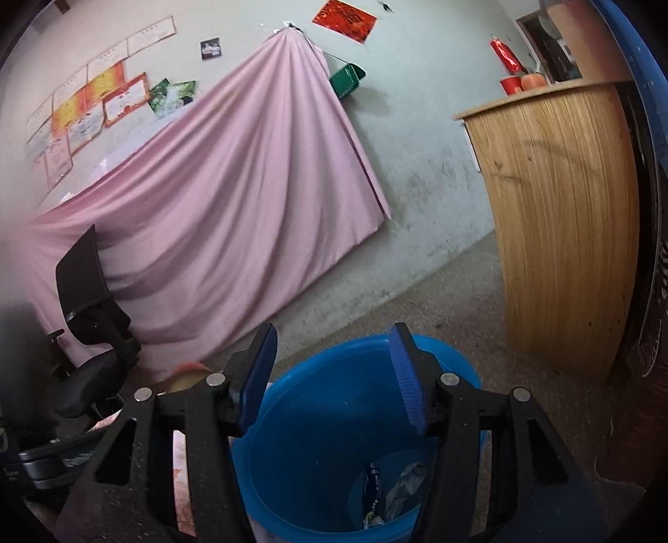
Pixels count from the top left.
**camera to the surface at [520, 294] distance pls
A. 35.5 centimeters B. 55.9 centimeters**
B

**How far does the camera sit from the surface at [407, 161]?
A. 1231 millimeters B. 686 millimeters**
A

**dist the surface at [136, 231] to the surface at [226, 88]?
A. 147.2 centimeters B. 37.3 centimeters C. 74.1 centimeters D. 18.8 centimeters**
C

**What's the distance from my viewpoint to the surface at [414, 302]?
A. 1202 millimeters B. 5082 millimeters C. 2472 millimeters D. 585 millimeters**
A

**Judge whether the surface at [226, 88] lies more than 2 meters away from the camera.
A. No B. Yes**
A

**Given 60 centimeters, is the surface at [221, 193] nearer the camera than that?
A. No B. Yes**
A

